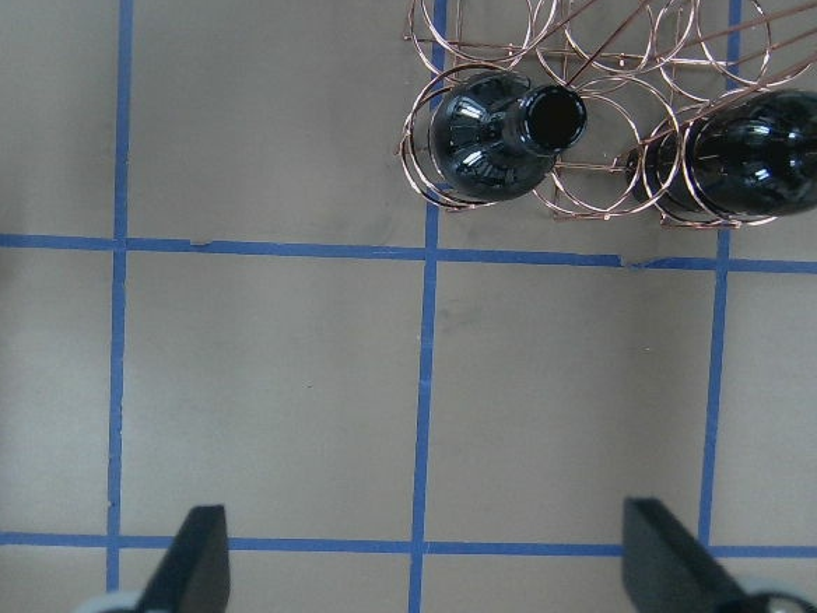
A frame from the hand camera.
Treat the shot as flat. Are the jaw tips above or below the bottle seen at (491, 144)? below
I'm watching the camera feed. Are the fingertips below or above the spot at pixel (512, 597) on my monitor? above
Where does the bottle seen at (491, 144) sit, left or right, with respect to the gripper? right
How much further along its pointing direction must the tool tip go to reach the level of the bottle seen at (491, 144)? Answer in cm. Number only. 17.8
